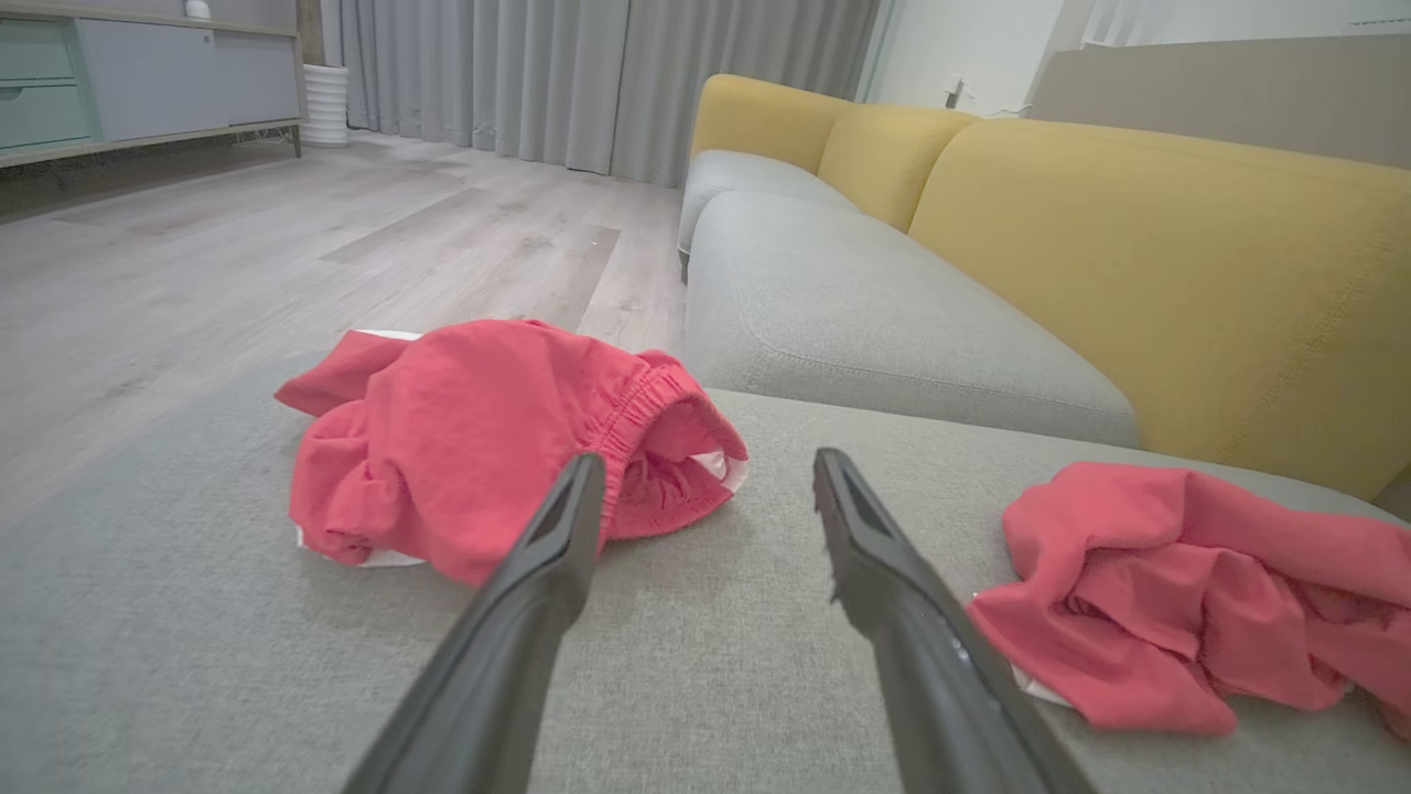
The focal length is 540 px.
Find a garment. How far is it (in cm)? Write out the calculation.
Location: (1191, 583)
Opposite edges: (1185, 732), (1198, 471)
Size in the image = √((1198 − 1185)² + (732 − 471)²) = 261 px
True size ≈ 10.8 cm
Depth = focal length × true size / size in the image = 540 × 10.8 / 261 = 22.3 cm
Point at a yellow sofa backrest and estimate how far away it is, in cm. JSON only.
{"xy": [1156, 265], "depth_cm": 75.3}
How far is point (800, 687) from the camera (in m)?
0.205
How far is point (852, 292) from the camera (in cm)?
75.7
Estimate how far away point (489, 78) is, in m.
3.140
